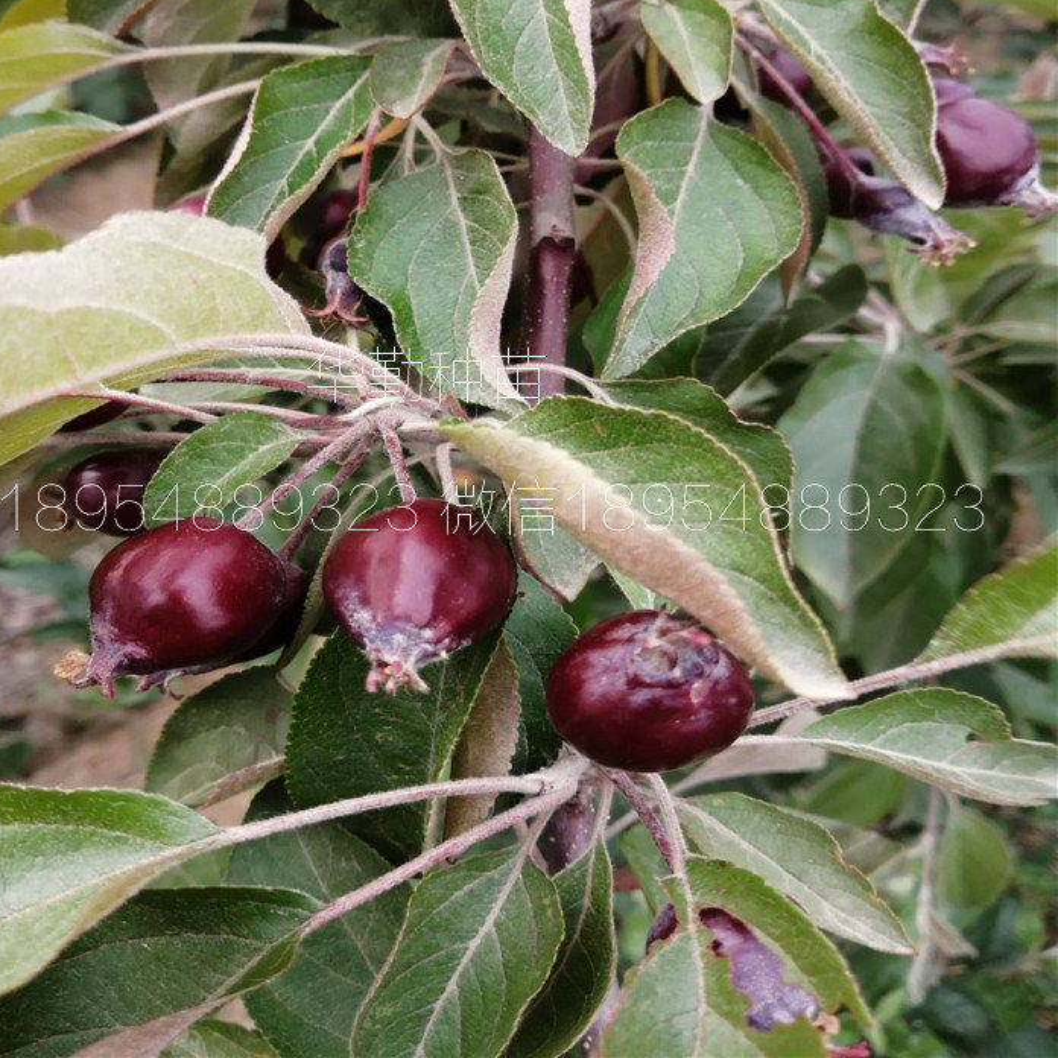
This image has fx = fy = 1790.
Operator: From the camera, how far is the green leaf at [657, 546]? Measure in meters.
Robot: 0.228
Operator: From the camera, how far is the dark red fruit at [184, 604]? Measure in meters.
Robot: 0.274
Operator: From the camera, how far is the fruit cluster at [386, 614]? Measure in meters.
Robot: 0.264
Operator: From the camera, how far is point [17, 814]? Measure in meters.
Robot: 0.265
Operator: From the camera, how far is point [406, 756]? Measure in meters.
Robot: 0.299
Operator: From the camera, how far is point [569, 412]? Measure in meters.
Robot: 0.260
